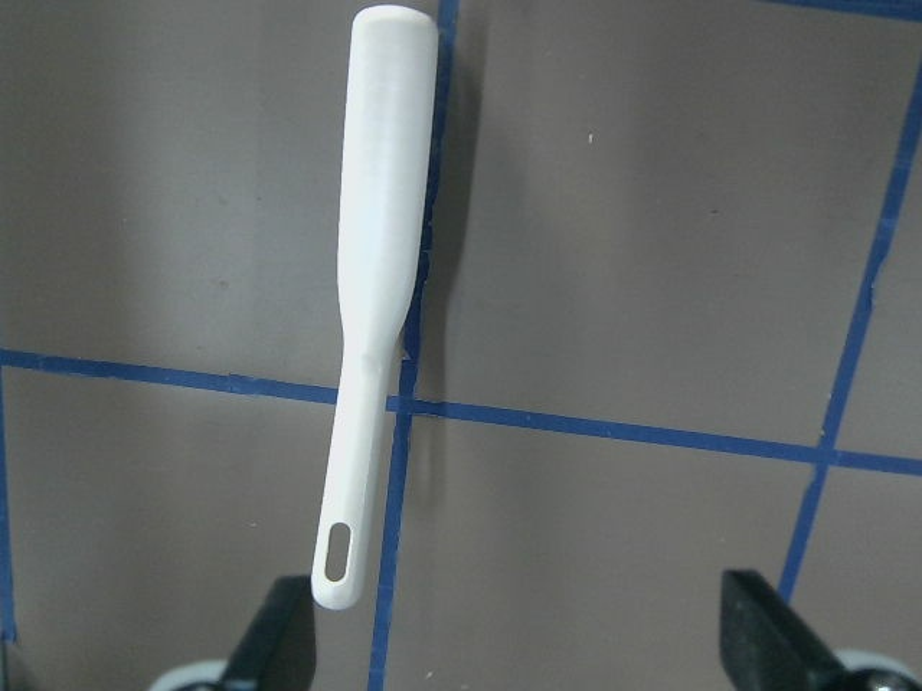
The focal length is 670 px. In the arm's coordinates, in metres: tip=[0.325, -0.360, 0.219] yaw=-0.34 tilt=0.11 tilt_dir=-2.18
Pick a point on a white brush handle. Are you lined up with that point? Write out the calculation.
White brush handle: at (395, 39)
Spot straight below the gripper: (497, 370)
Offset right in the picture ≈ -0.044 m
Offset up in the picture ≈ 0.163 m
Picture right, in the arm's axes = (cos(yaw), sin(yaw)) = (cos(-0.34), sin(-0.34)) = (0.943, -0.333)
Picture up, in the arm's axes = (-sin(yaw), cos(yaw)) = (0.333, 0.943)
Move = offset right × picture right + offset up × picture up = -0.044 × (0.943, -0.333) + 0.163 × (0.333, 0.943) = (0.013, 0.168) m
Goal = tip + move = (0.325, -0.360) + (0.013, 0.168) = (0.338, -0.192) m
Distance to move = √(0.013² + 0.168²) = 0.169 m
Lined up (within 0.02 m)? 0.169 ≥ 0.02, so no
